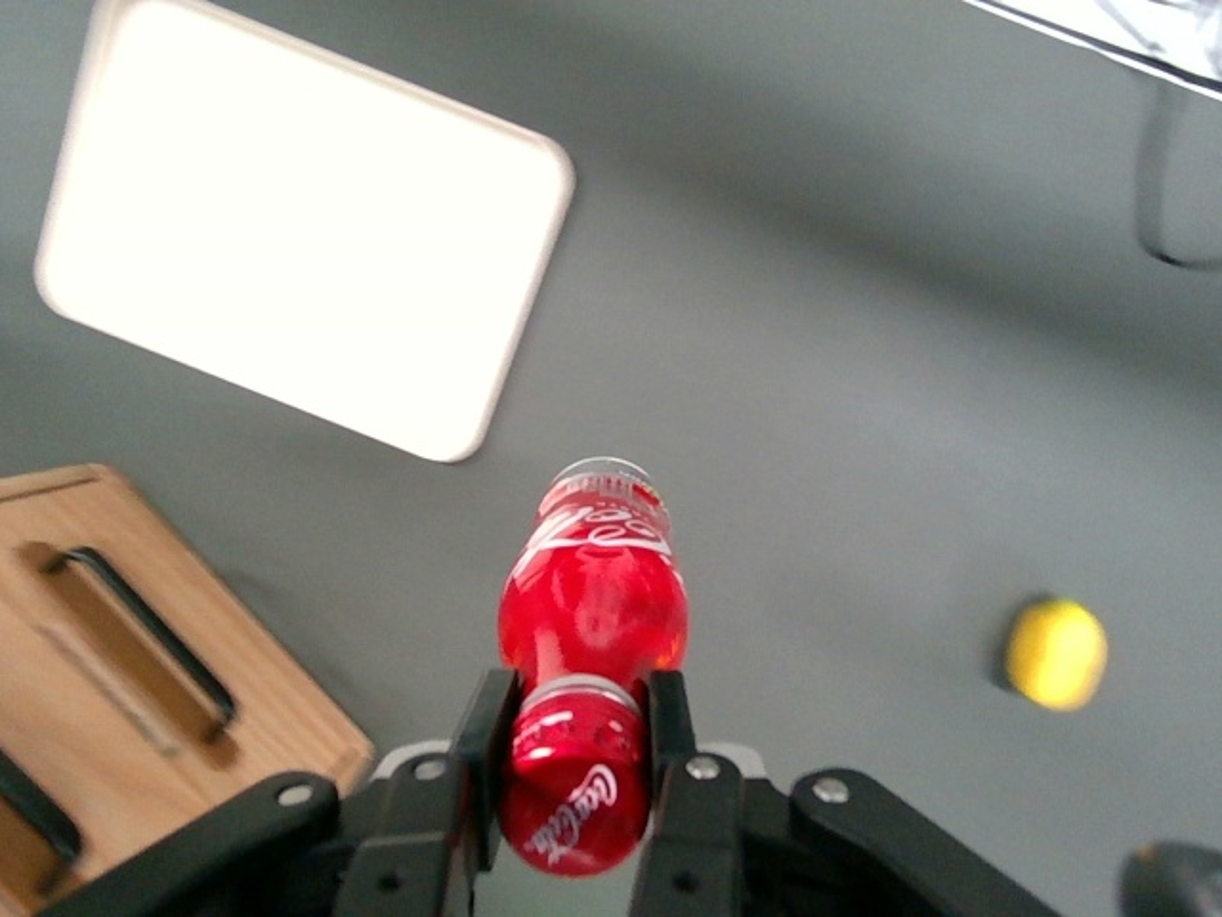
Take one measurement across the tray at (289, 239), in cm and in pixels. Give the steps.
True span ~ 39.3 cm
Edge pixels: (65, 132), (527, 314)
Span in the image = sqrt((527 - 65)**2 + (314 - 132)**2) = 497 px
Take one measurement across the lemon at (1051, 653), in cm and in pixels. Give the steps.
True span ~ 8.5 cm
Edge pixels: (1029, 699), (1078, 602)
Span in the image = sqrt((1078 - 1029)**2 + (699 - 602)**2) = 109 px
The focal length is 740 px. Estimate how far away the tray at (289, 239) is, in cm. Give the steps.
Distance from the camera = focal length * true span / span in the image = 740 * 39.3 / 497 = 58.5 cm
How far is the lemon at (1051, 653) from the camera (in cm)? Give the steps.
Distance from the camera = focal length * true span / span in the image = 740 * 8.5 / 109 = 57.7 cm
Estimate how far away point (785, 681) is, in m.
0.620
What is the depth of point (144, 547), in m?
0.584
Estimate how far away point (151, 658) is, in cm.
52.2
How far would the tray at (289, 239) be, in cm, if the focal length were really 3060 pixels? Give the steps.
Distance from the camera = focal length * true span / span in the image = 3060 * 39.3 / 497 = 242.0 cm
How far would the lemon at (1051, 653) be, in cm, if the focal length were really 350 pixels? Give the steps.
Distance from the camera = focal length * true span / span in the image = 350 * 8.5 / 109 = 27.3 cm
